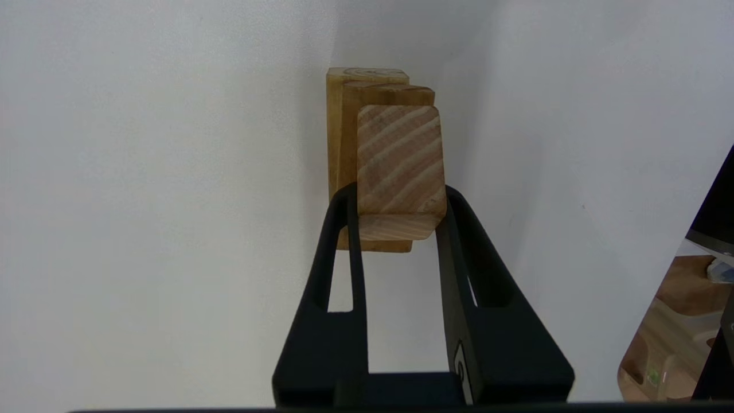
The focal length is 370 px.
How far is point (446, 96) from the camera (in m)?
0.157
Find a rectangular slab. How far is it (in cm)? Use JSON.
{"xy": [350, 132], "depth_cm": 11.9}
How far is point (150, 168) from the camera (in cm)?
16.3
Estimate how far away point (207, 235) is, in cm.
18.0
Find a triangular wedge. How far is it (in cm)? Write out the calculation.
Location: (400, 166)
Opposite edges: (356, 178), (444, 172)
Size in the image = sqrt((444 - 356)^2 + (178 - 172)^2) = 88 px
Actual size: about 2.5 cm
Depth = focal length * actual size / size in the image = 370 * 2.5 / 88 = 10.5 cm
